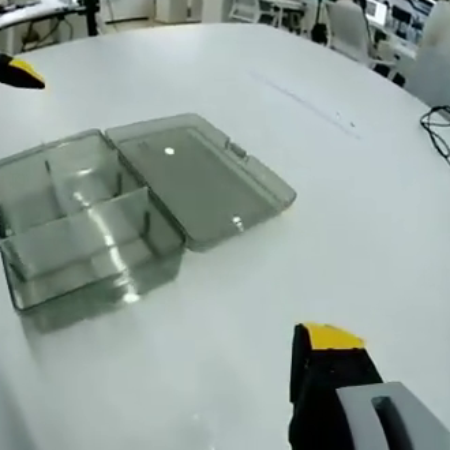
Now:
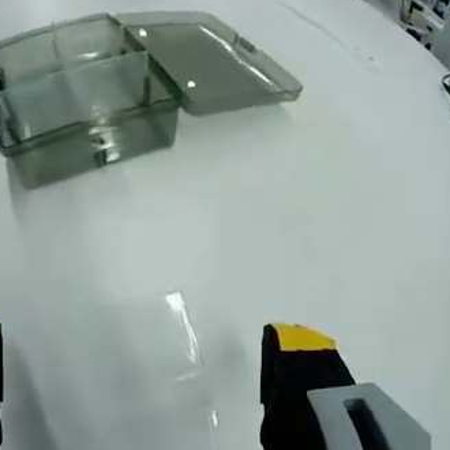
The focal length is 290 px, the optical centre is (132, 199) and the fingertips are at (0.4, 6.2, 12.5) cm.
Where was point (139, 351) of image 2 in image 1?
out of view
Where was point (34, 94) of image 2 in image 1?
[37, 240]
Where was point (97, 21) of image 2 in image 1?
[88, 137]
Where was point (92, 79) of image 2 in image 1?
[93, 221]
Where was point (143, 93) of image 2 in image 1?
[144, 223]
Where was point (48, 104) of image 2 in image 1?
[52, 247]
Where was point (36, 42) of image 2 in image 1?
[28, 163]
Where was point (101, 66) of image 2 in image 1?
[102, 208]
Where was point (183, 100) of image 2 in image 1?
[188, 241]
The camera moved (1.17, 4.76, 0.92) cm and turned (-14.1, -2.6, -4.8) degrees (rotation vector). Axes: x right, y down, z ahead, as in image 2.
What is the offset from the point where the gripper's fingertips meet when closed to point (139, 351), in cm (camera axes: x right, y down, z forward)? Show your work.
In image 1: out of view, so can't triangulate
Depth by eye ≈ 13.6 cm
Right of the camera ≈ 0.4 cm
Down from the camera ≈ 7.9 cm
Offset = (right, down, depth) - fingertips = (0.4, 7.9, 13.6) - (0.4, 6.2, 12.5) = (0.0, 1.7, 1.1) cm
Would closing now pinch that exact spot? maybe
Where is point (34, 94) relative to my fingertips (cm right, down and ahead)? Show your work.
In image 1: (37, 240)
Lens distortion: too large to triangulate
Depth by eye ≈ 18.4 cm
Right of the camera ≈ -6.8 cm
Down from the camera ≈ -7.3 cm
Offset = (right, down, depth) - fingertips = (-6.8, -7.3, 18.4) - (0.4, 6.2, 12.5) = (-7.2, -13.5, 5.9) cm
Would closing now pinch that exact spot? no
